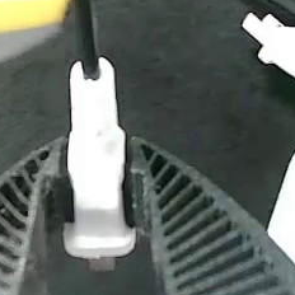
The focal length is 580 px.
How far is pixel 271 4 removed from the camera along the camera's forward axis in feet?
0.733

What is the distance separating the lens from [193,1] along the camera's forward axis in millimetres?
228

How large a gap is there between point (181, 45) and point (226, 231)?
0.134 metres

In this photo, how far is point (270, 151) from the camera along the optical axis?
0.696 ft

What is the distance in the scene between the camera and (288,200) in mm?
197

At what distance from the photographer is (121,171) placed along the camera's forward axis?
121mm

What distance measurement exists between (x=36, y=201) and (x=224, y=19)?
0.464ft

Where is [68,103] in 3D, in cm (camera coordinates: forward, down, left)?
(22.7, -1.7, 3.1)

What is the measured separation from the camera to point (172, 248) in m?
0.100

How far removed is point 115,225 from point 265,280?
0.040 m

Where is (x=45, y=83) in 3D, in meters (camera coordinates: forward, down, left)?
(0.230, -0.026, 0.041)

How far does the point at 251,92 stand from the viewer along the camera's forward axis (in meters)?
0.218

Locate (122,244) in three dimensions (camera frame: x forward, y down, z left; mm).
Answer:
(124, 20, 5)

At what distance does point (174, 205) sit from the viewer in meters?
0.109

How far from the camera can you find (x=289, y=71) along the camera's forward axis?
0.679ft

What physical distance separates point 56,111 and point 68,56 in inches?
0.91

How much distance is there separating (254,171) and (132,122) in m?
0.049

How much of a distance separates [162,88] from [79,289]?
7.9cm
